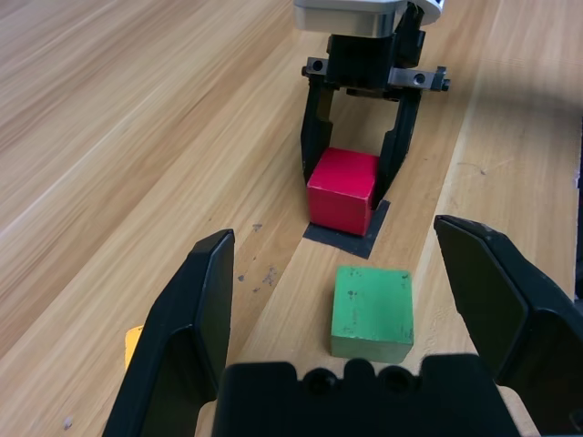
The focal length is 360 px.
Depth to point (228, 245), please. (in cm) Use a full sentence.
From the lens, point (228, 245) is about 11.4 cm away.
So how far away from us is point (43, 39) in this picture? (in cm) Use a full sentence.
Along the camera's viewing axis, point (43, 39) is 46.2 cm out.
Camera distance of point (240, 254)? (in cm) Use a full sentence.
Point (240, 254) lies at roughly 25.7 cm from the camera.
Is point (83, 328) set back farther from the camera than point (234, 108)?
Nope
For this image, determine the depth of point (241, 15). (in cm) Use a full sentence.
Seen from the camera, point (241, 15) lies at a depth of 46.6 cm.
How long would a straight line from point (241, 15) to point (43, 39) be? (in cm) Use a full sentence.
The distance of point (241, 15) from point (43, 39) is about 25.8 cm.
